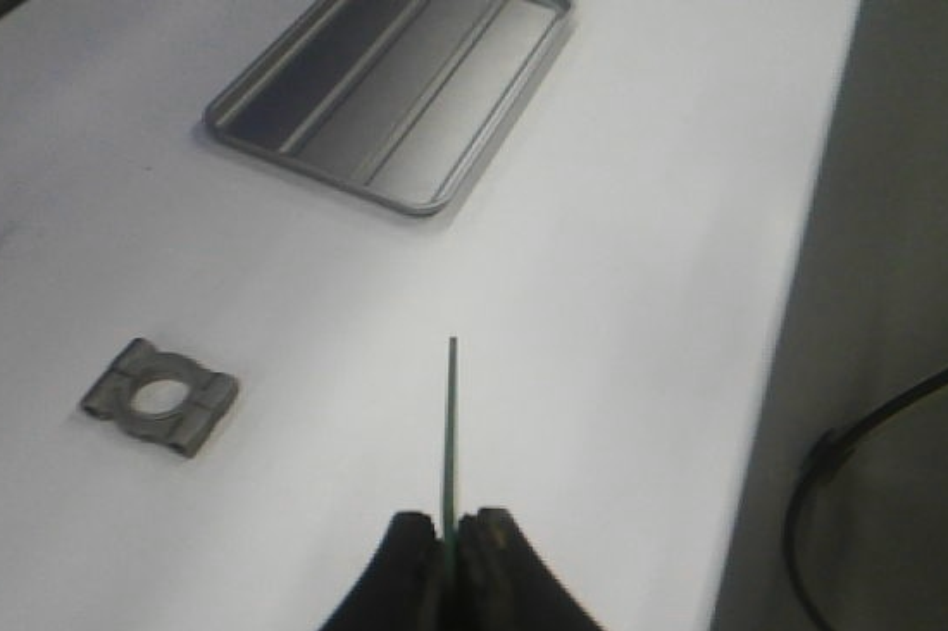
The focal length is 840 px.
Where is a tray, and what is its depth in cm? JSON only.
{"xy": [381, 99], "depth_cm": 50.0}
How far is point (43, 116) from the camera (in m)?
0.466
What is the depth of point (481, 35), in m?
0.549
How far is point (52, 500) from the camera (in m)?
0.335
